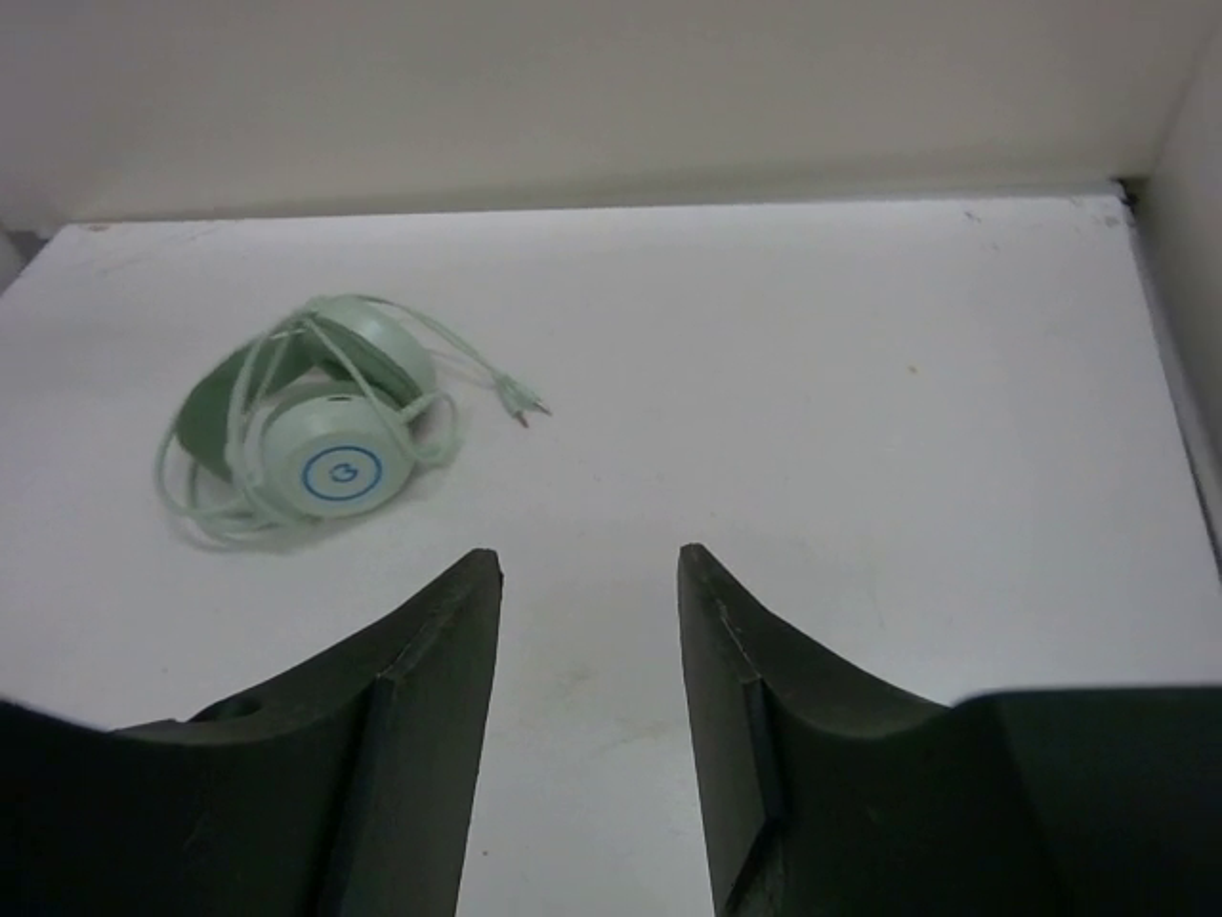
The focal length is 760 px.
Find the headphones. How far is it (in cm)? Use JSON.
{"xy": [319, 447], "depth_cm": 48.9}
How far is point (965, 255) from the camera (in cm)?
58.7
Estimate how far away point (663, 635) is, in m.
0.452
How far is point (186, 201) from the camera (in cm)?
81.8
